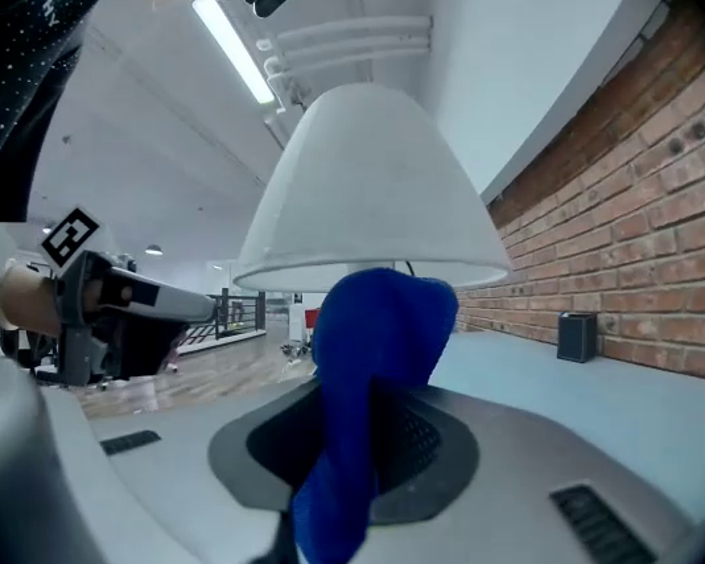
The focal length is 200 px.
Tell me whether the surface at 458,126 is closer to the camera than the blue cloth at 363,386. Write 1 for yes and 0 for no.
0
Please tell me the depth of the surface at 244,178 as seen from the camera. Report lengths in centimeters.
Roughly 348.0 centimeters
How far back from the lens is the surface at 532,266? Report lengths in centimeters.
Roughly 67.1 centimeters
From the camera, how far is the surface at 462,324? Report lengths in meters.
Roughly 1.459 meters
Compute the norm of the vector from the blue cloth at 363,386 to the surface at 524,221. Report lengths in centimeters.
Roughly 100.7 centimeters
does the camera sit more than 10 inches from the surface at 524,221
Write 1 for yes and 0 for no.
1
